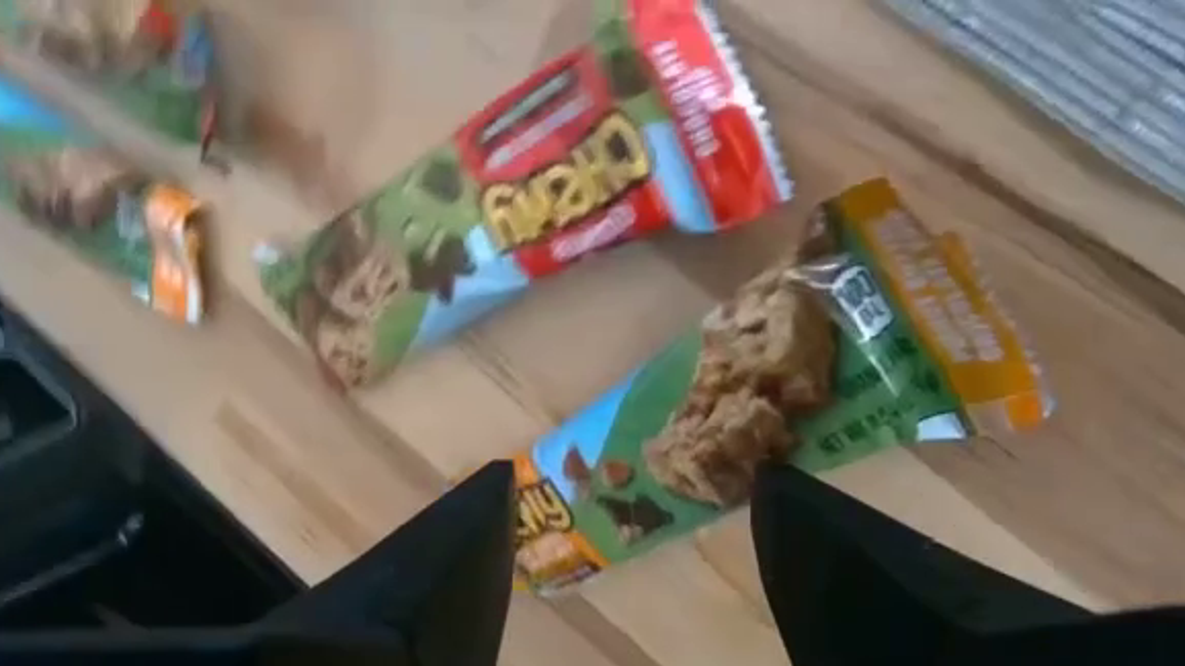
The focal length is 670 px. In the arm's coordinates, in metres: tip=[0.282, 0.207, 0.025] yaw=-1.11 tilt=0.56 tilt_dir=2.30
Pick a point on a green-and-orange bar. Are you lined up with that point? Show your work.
Green-and-orange bar: at (788, 390)
Where the gripper would land: (675, 441)
Gap right in the picture ≈ 0.018 m
Gap up in the picture ≈ 0.016 m
Picture right, in the arm's axes = (cos(yaw), sin(yaw)) = (cos(-1.11), sin(-1.11)) = (0.445, -0.896)
Picture up, in the arm's axes = (-sin(yaw), cos(yaw)) = (0.896, 0.445)
Move = gap right × picture right + gap up × picture up = 0.018 × (0.445, -0.896) + 0.016 × (0.896, 0.445) = (0.022, -0.009) m
Target = tip + move = (0.282, 0.207) + (0.022, -0.009) = (0.304, 0.198) m
Distance to move = √(0.022² + (-0.009)²) = 0.024 m
Lined up (within 0.02 m)? 0.024 ≥ 0.02, so no
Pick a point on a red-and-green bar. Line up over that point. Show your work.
Red-and-green bar: at (523, 195)
Where the gripper would land: (675, 441)
Gap right in the picture ≈ -0.031 m
Gap up in the picture ≈ 0.040 m
Picture right, in the arm's axes = (cos(yaw), sin(yaw)) = (cos(-1.11), sin(-1.11)) = (0.445, -0.896)
Picture up, in the arm's axes = (-sin(yaw), cos(yaw)) = (0.896, 0.445)
Move = gap right × picture right + gap up × picture up = -0.031 × (0.445, -0.896) + 0.040 × (0.896, 0.445) = (0.022, 0.046) m
Target = tip + move = (0.282, 0.207) + (0.022, 0.046) = (0.304, 0.253) m
Distance to move = √(0.022² + 0.046²) = 0.051 m
Already lined up (within 0.02 m)? 0.051 ≥ 0.02, so no
